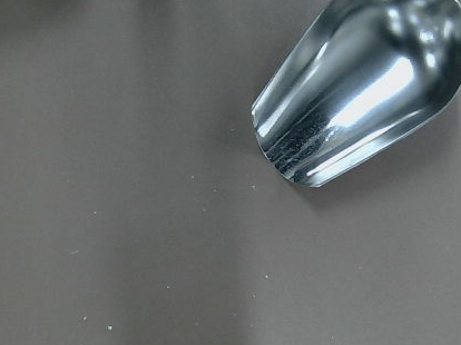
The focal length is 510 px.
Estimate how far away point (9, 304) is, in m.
0.373
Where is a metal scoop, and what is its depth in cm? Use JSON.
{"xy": [379, 63], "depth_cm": 32.1}
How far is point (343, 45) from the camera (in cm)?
32.1
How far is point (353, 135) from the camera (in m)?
0.327
